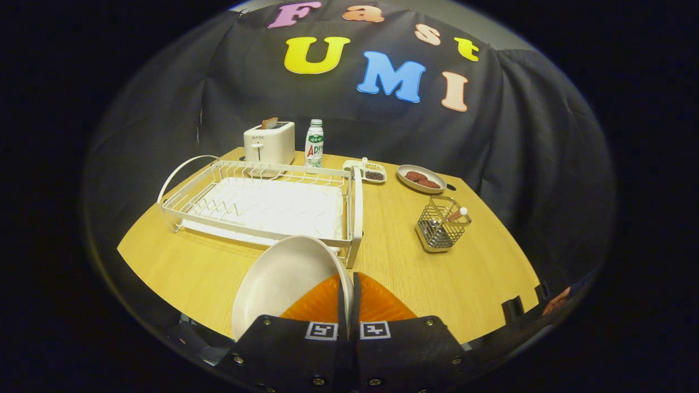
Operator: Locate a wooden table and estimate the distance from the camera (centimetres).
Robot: (481, 273), 26.1cm
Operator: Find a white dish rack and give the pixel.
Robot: (259, 205)
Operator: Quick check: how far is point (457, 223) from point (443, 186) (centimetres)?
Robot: 38.7cm.
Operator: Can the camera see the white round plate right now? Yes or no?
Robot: Yes.
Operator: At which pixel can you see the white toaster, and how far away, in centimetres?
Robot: (269, 142), 43.7cm
